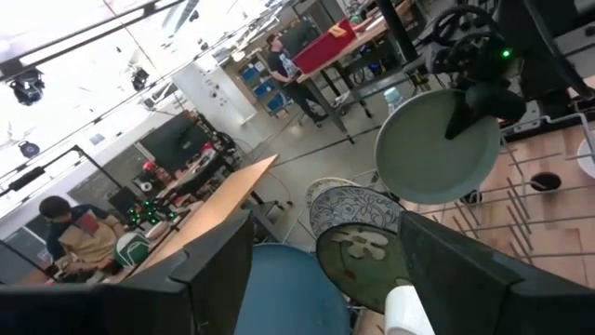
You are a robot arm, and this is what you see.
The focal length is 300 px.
further back: pixel <75, 275> or pixel <335, 309> = pixel <75, 275>
pixel <160, 140> z-depth (m) = 2.84
foreground pick, pixel <364, 167> vs pixel <469, 85> = pixel <469, 85>
depth to pixel <24, 221> (m) = 2.66
